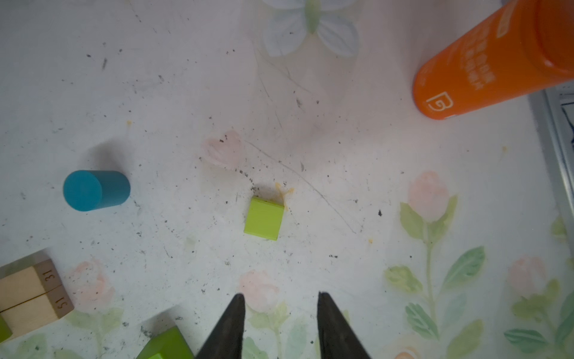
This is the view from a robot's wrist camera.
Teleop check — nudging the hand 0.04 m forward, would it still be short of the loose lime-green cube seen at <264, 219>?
yes
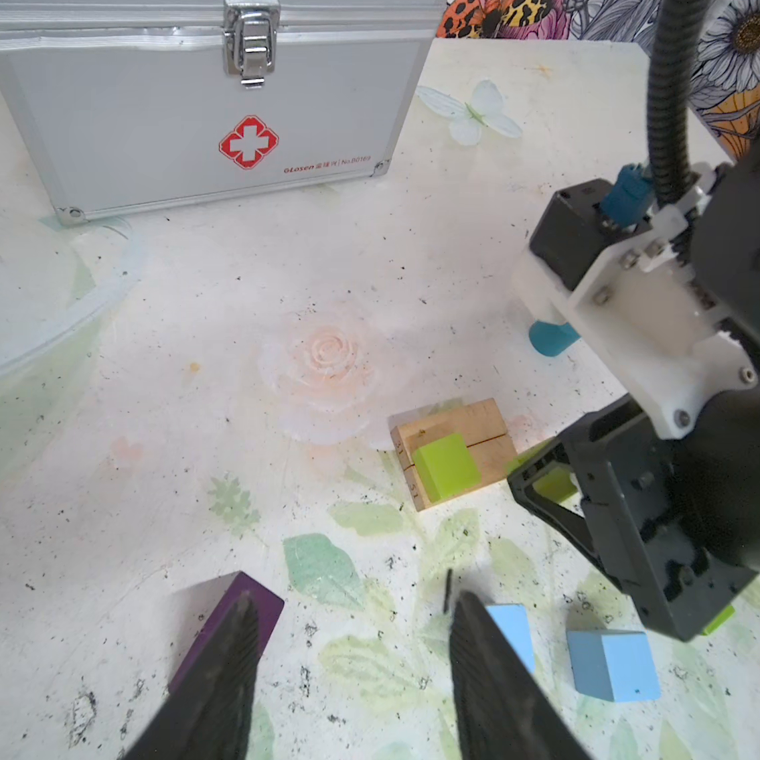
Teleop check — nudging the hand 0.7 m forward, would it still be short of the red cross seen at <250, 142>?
no
